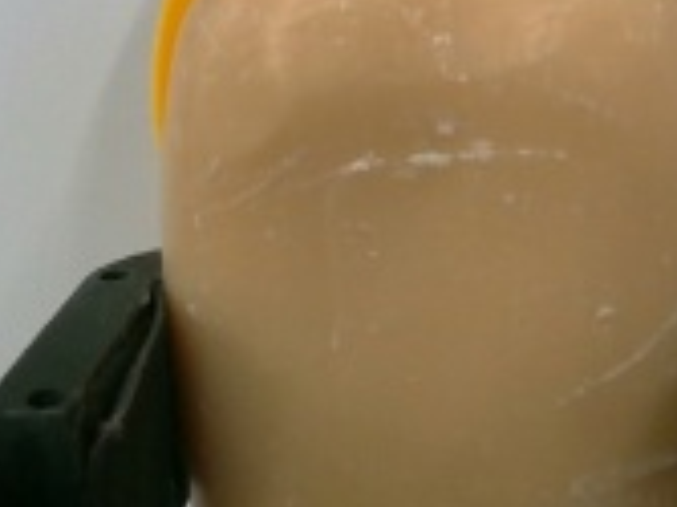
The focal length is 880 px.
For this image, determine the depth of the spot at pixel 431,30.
It's about 7.3 centimetres away.
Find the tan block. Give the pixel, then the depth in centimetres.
447,310, 7.6 centimetres
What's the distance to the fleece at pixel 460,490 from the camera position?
I can't tell, because I don't see any fleece.
